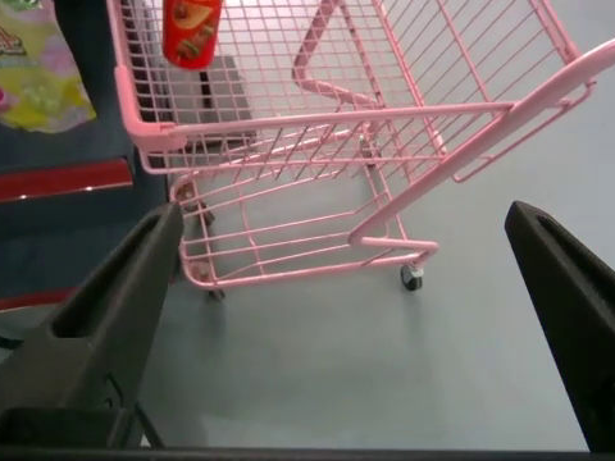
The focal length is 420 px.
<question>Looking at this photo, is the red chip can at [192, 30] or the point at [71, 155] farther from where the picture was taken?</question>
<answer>Probably the point at [71, 155].</answer>
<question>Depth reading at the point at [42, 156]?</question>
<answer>The point at [42, 156] sits about 57.6 cm away.</answer>
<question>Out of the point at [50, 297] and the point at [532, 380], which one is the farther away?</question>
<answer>It's the point at [532, 380].</answer>
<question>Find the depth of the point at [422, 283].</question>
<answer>Roughly 113.1 cm.</answer>
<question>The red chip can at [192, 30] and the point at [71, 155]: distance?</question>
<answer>approx 25.0 cm</answer>
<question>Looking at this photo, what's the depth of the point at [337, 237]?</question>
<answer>Roughly 111.3 cm from the viewpoint.</answer>
